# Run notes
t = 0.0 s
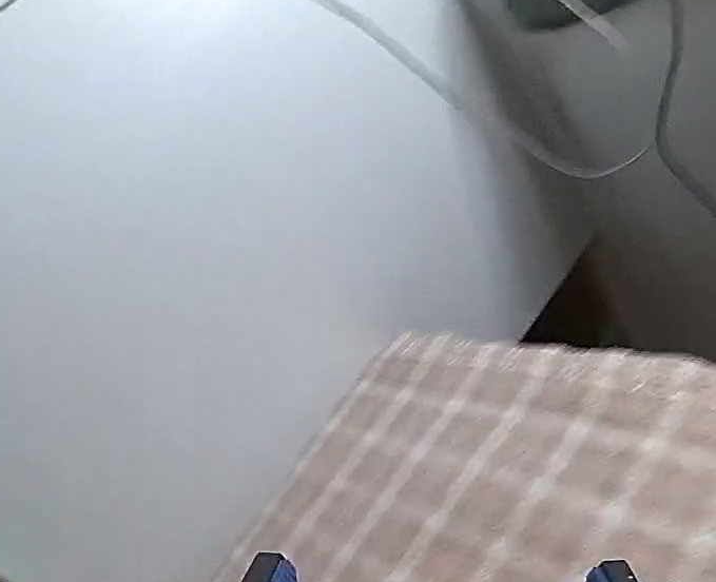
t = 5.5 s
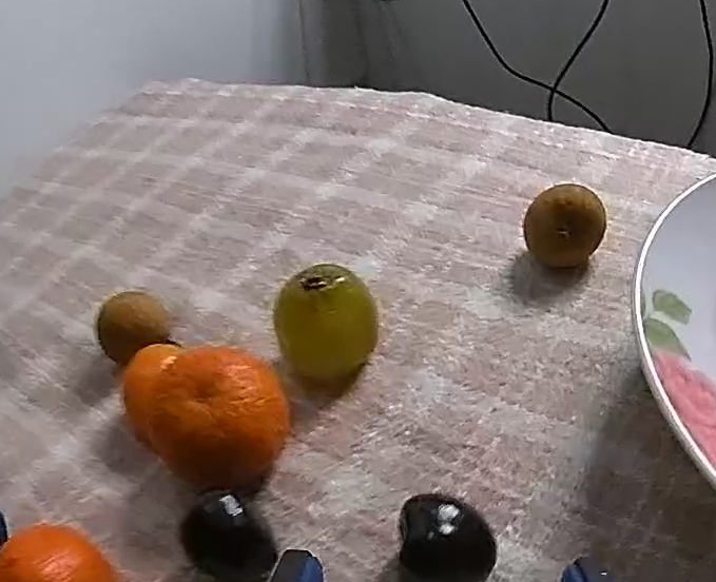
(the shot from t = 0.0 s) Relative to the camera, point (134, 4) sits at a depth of forty-two centimetres.
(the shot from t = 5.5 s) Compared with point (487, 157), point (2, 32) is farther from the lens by eleven centimetres.
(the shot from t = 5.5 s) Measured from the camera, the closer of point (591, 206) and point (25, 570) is point (25, 570).
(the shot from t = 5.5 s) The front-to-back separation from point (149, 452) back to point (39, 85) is twenty-three centimetres.
